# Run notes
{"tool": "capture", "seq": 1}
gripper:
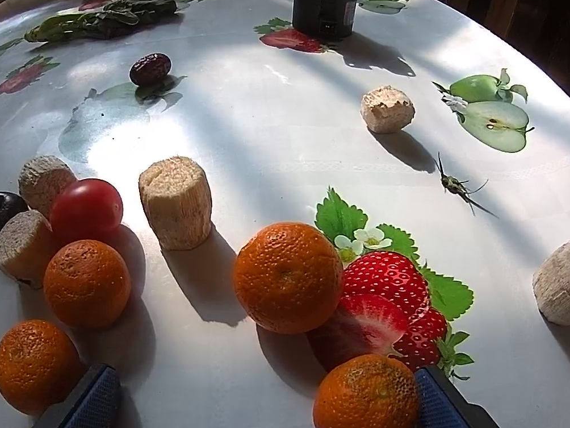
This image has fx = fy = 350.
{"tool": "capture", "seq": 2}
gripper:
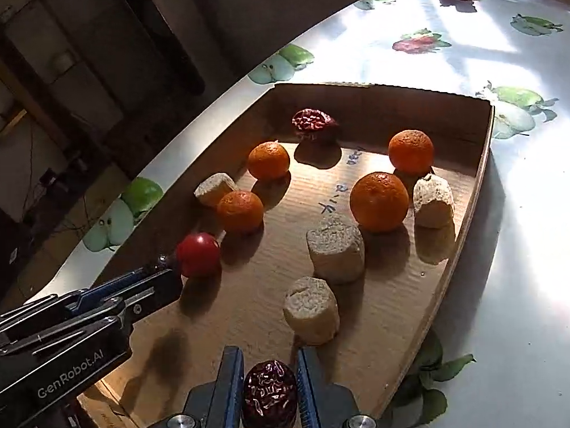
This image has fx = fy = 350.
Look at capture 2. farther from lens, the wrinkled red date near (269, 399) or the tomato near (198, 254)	The tomato.
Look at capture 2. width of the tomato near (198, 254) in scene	3 cm.
